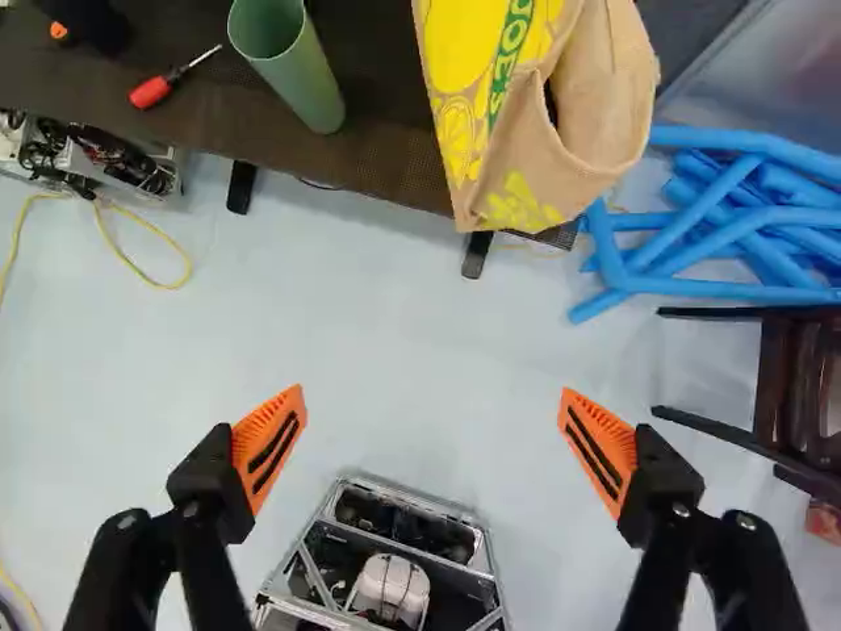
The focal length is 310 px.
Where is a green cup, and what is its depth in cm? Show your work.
Position in the image: (288, 59)
Edge pixels: (260, 76), (322, 50)
Span in pixels = √((322 − 260)² + (76 − 50)²) = 67 px
Actual span ≈ 7.9 cm
Depth = focal length × actual span ÷ span in pixels = 310 × 7.9 ÷ 67 = 36.6 cm
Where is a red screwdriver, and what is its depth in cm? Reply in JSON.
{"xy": [153, 92], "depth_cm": 48.4}
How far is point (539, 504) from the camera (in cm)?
113.0
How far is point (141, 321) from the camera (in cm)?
118.2
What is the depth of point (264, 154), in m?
0.501
